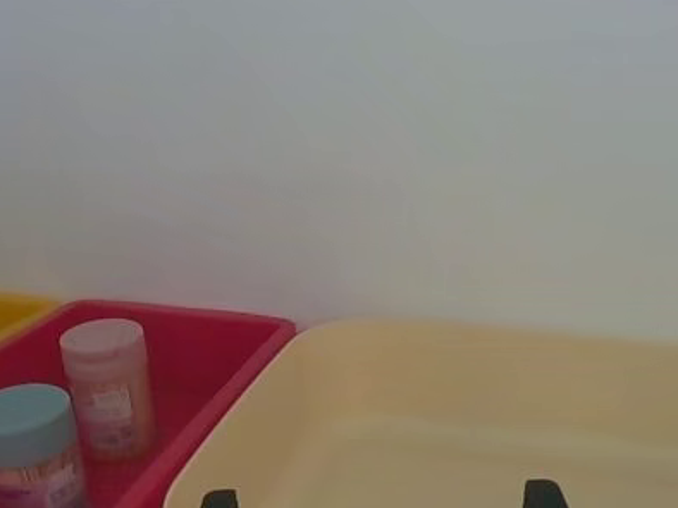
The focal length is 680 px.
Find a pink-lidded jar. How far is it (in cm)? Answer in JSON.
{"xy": [104, 355], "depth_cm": 39.7}
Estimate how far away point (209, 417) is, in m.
0.350
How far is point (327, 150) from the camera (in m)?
0.427
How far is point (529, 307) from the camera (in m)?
0.434
